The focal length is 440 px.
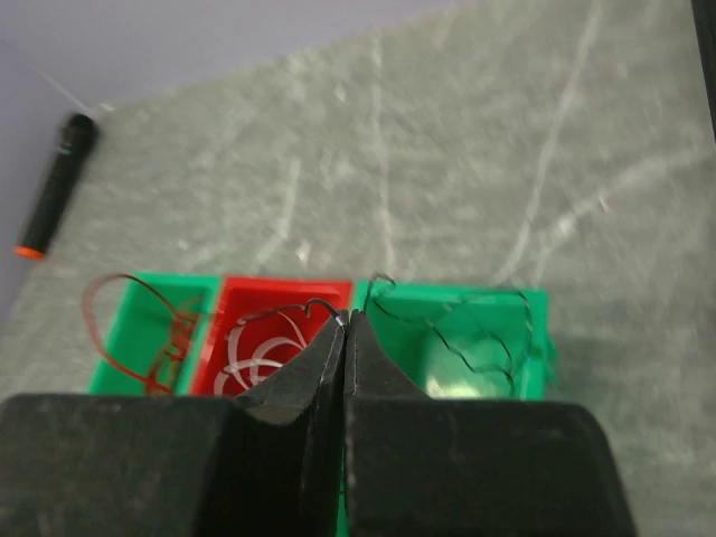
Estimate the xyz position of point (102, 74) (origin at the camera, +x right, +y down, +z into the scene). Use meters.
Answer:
(-0.416, -0.302, 0.685)

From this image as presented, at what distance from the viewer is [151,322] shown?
0.412 meters

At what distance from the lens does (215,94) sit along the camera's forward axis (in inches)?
24.14

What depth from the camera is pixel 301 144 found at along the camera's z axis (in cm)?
49.3

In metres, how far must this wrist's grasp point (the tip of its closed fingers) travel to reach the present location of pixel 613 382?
0.213

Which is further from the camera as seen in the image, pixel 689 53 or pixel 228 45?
pixel 228 45

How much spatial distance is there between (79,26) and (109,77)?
9.5cm

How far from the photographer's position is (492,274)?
33.9cm

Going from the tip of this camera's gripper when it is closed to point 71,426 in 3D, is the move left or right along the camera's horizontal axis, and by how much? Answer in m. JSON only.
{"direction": "left", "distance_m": 0.017}

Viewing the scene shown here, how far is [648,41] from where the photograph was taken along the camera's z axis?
1.162ft

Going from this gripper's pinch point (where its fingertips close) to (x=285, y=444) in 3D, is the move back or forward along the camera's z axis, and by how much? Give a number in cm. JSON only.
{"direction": "back", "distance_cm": 10.3}

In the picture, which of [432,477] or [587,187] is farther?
[587,187]

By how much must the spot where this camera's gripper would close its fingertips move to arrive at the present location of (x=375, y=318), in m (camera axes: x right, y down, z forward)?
(0.011, 0.016, 0.146)

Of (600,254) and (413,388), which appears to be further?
(600,254)

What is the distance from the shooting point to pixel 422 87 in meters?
0.445

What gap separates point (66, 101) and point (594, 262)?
0.857 m

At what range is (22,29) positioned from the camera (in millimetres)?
627

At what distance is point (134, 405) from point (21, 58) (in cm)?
90.5

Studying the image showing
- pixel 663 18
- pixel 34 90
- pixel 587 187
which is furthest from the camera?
pixel 34 90

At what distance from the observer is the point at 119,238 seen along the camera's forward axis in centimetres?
58.3

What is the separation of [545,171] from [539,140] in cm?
3.2

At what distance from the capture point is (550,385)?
0.958ft

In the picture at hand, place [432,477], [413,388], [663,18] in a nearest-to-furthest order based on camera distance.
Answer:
[432,477] → [413,388] → [663,18]

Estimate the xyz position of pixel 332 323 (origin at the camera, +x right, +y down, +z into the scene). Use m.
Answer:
(-0.010, 0.017, 0.129)

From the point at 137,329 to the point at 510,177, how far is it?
357mm

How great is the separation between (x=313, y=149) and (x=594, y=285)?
1.029ft

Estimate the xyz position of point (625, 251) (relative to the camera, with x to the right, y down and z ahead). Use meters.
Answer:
(0.180, -0.011, 0.303)
